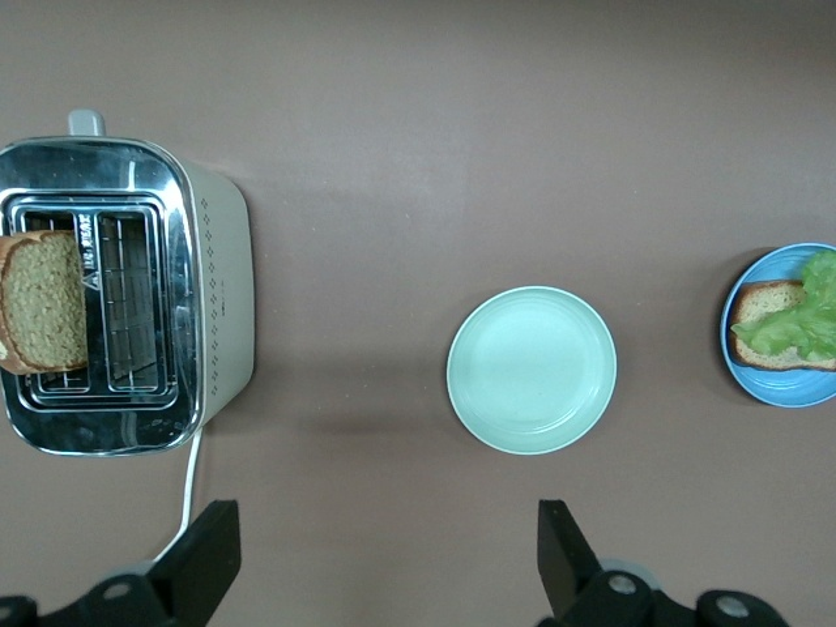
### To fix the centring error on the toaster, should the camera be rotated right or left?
left

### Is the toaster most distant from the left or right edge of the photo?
right

